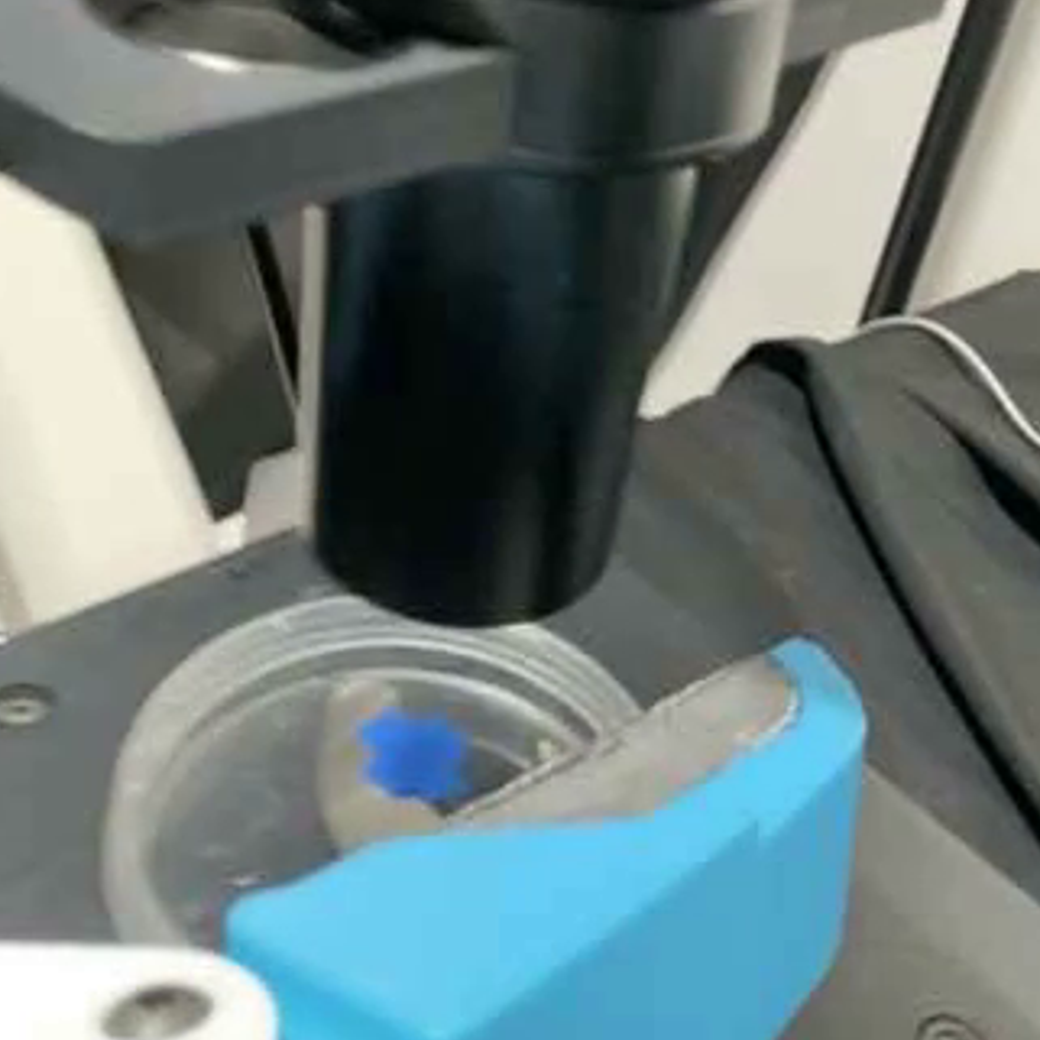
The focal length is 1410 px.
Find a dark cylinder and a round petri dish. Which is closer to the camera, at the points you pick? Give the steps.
Dark cylinder: pixel (490, 296), depth ≈ 16.7 cm
Round petri dish: pixel (332, 727), depth ≈ 26.5 cm
Depths: 16.7 < 26.5
Closer to the camera: dark cylinder
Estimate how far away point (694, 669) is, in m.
0.31
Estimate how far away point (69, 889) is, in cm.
24.3
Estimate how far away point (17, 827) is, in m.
0.25
